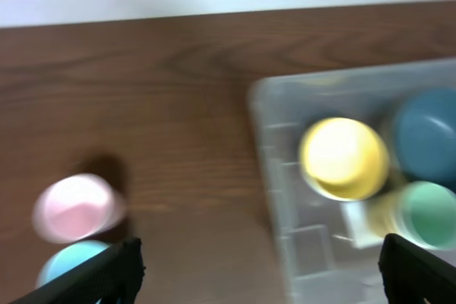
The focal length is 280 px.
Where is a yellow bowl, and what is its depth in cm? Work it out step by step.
Pixel: (343, 150)
Endpoints: (300, 159), (388, 159)
Span in pixels = 388 − 300 = 88 px
Real span ≈ 12.7 cm
Depth = focal length × real span / span in pixels = 280 × 12.7 / 88 = 40.4 cm
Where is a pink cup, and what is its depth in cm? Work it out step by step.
Pixel: (80, 209)
Endpoints: (66, 178), (86, 236)
Span in pixels = √((86 − 66)² + (236 − 178)²) = 61 px
Real span ≈ 7.6 cm
Depth = focal length × real span / span in pixels = 280 × 7.6 / 61 = 34.9 cm
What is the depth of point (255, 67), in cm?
49.8
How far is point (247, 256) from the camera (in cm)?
41.0
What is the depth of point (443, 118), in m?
0.433
